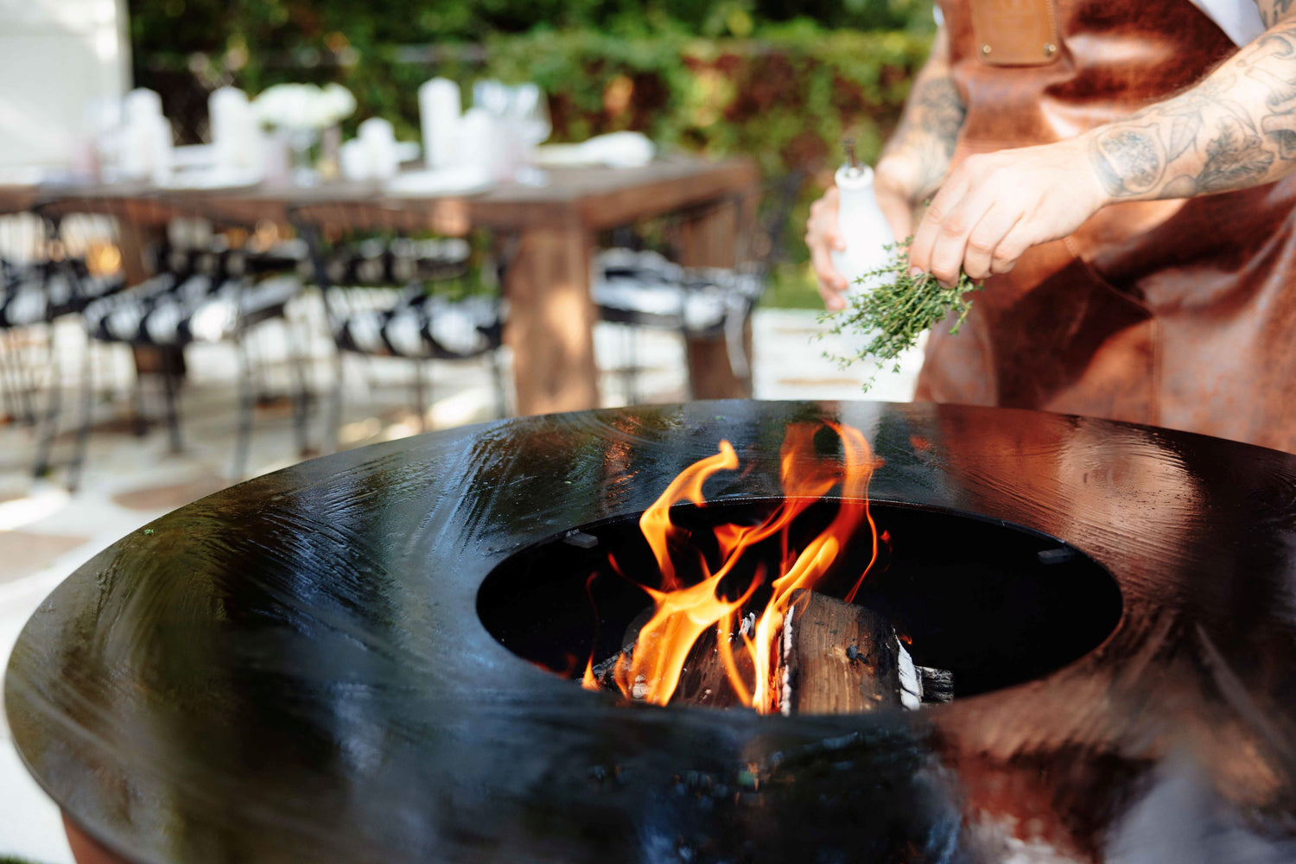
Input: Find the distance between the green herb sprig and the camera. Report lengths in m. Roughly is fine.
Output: Around 1.5 meters
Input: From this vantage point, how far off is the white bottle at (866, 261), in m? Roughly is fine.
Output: Around 1.6 meters
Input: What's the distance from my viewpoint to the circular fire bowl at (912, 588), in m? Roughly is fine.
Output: Around 1.5 meters
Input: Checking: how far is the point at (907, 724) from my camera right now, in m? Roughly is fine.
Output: Around 1.0 meters
